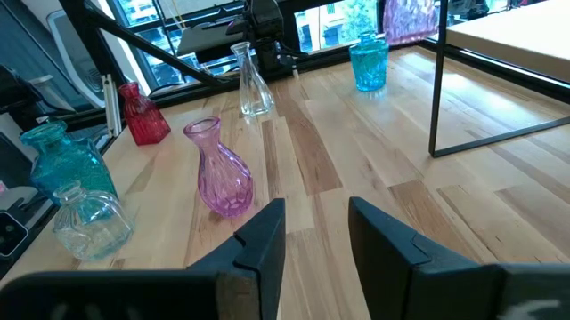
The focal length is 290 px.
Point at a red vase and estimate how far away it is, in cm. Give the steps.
Pixel: (147, 124)
Endpoints: (127, 83), (156, 142)
Size in the image = sqrt((156 - 127)**2 + (142 - 83)**2) = 66 px
Actual size ~ 11.7 cm
Distance = focal length * actual size / size in the image = 290 * 11.7 / 66 = 51.4 cm
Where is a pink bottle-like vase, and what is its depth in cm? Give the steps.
Pixel: (224, 174)
Endpoints: (203, 118), (235, 215)
Size in the image = sqrt((235 - 203)**2 + (215 - 118)**2) = 102 px
Actual size ~ 11.1 cm
Distance = focal length * actual size / size in the image = 290 * 11.1 / 102 = 31.6 cm
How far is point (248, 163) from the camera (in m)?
0.424
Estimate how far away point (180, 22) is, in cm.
299.9
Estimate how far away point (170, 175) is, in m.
0.443
